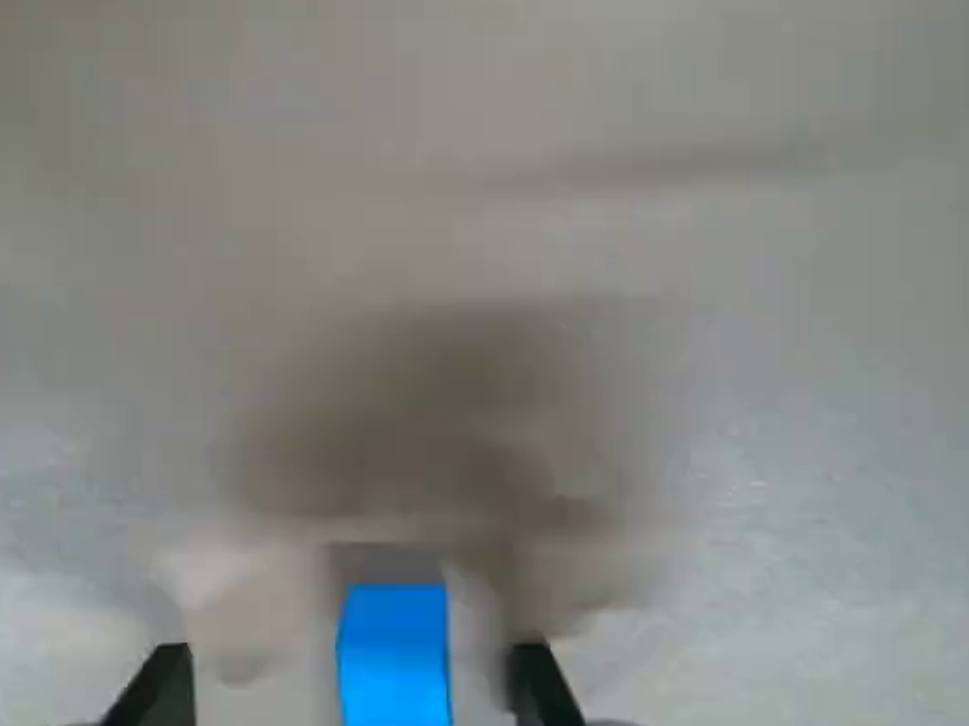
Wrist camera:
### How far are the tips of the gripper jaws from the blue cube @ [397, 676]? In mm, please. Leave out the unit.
37

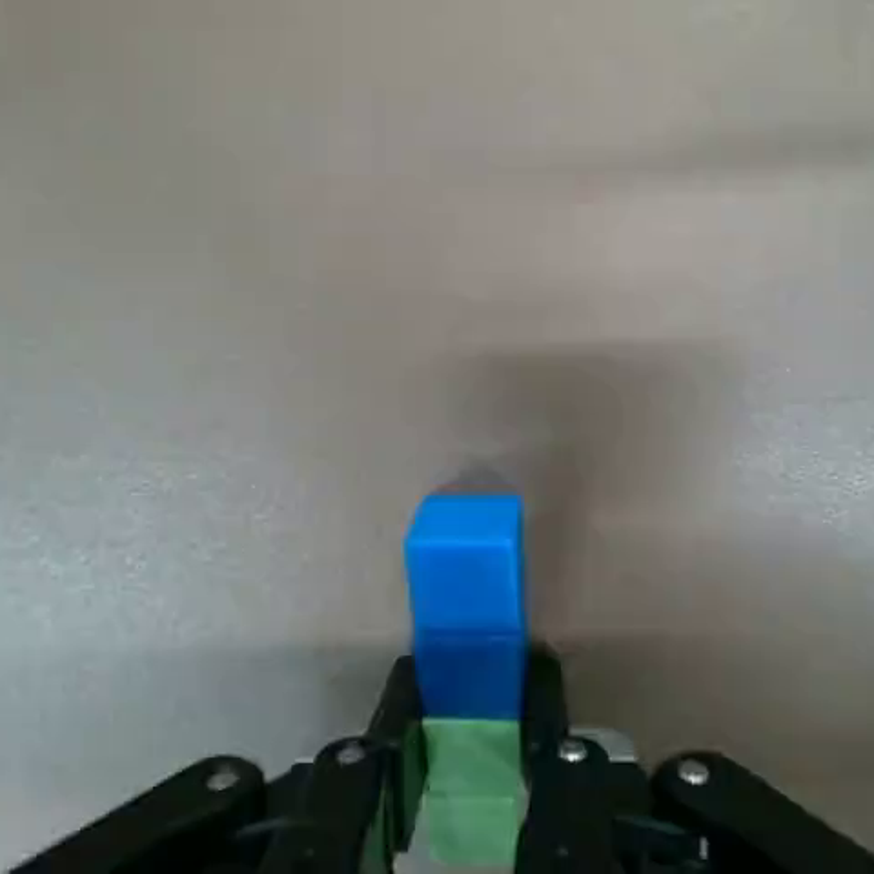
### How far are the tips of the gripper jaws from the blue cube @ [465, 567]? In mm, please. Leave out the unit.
45

